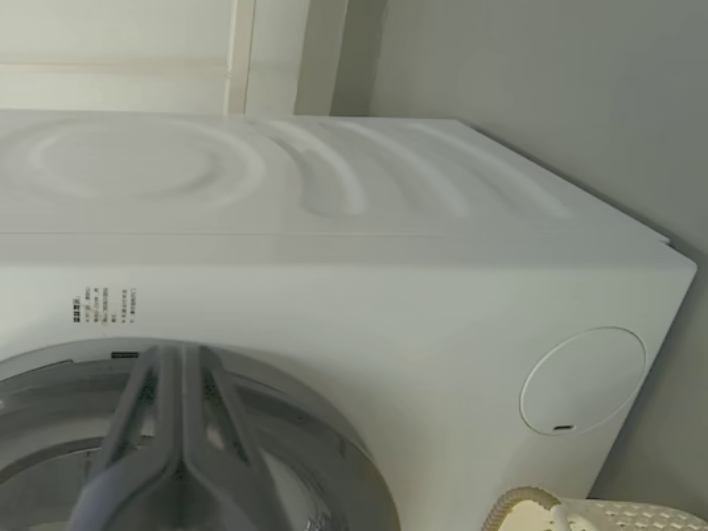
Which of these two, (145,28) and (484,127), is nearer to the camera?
(484,127)

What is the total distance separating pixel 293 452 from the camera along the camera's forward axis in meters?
0.493

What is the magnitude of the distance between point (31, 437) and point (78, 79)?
0.877 metres

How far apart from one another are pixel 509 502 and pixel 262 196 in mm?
335

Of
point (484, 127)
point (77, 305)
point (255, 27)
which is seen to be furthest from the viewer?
point (255, 27)

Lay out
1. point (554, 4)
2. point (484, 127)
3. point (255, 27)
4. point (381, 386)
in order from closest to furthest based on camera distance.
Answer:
point (381, 386) → point (554, 4) → point (484, 127) → point (255, 27)

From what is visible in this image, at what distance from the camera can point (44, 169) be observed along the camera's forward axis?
1.623 feet

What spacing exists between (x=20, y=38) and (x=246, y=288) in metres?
0.902

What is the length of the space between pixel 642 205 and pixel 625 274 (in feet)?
0.419

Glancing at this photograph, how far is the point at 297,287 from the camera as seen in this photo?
46.6 cm

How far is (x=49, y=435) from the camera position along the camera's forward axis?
431 millimetres

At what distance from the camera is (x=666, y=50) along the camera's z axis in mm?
621

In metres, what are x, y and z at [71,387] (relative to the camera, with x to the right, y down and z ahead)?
(-0.183, 0.083, 0.403)

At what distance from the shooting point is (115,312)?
1.416ft

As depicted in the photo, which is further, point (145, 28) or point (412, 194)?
point (145, 28)

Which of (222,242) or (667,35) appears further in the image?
(667,35)

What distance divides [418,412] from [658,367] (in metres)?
0.211

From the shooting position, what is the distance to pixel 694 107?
1.963 ft

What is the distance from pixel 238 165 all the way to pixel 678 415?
16.19 inches

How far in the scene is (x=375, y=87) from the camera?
1205mm

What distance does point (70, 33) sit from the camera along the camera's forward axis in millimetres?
1085

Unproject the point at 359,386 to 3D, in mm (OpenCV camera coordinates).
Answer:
(3, 95, 530)

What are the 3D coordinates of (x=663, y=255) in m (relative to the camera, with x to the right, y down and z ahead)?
(0.223, -0.007, 0.565)
